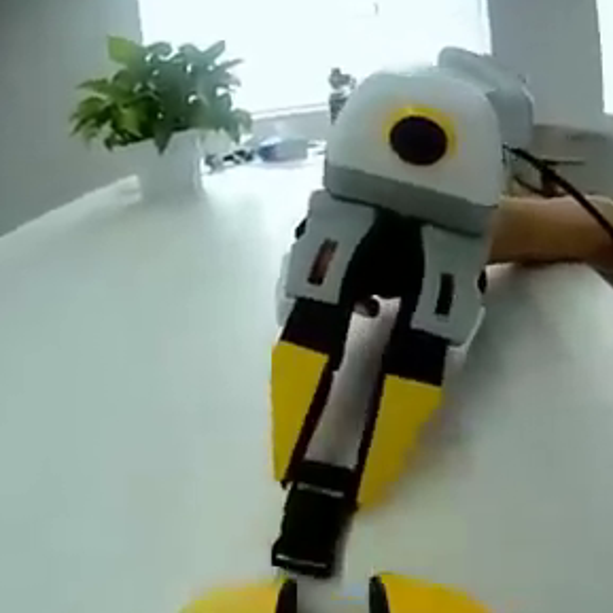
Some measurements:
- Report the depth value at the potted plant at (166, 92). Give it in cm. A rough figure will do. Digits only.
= 71
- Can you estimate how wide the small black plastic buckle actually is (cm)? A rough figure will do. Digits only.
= 2
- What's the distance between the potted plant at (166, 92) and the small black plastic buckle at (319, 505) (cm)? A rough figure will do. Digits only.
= 86
